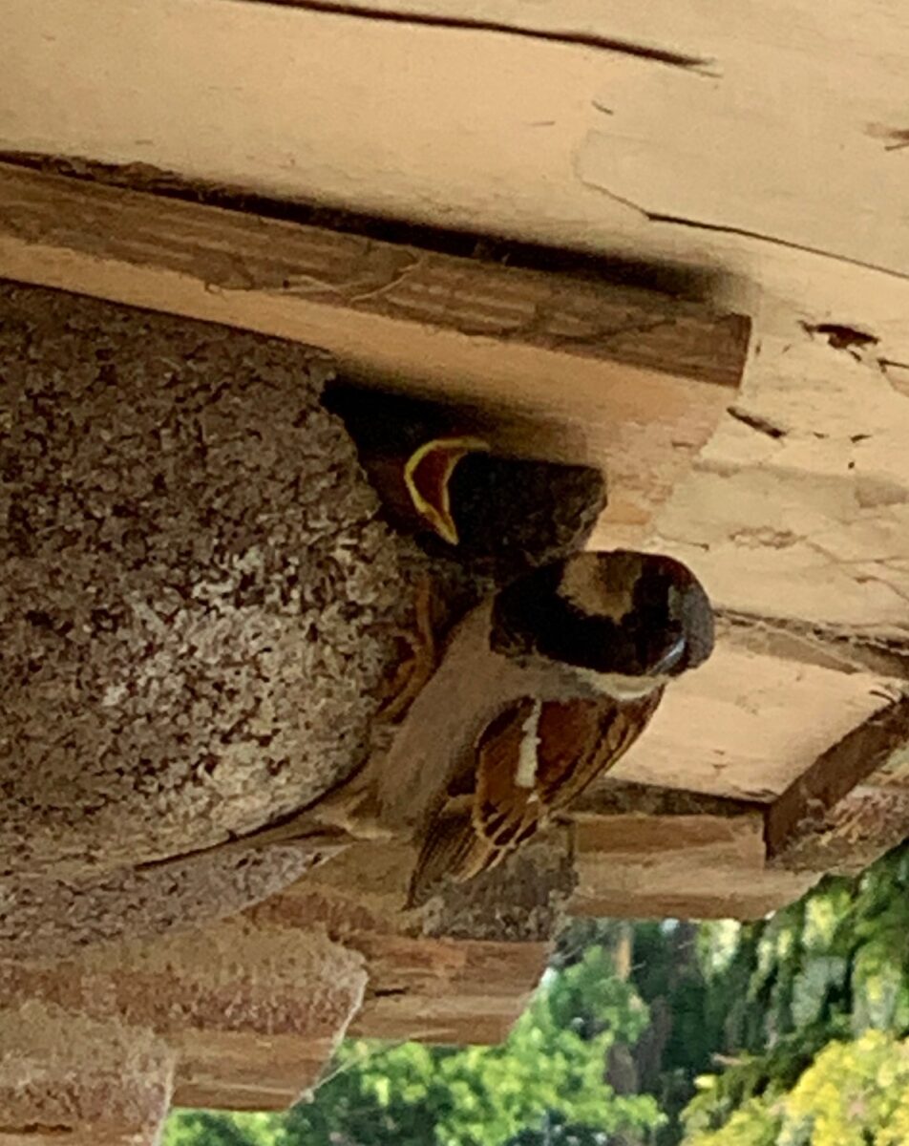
Q1. From the camera, how far is the sparrow @ x=518, y=715? Reply in plain English.
A1. Around 0.702 metres.

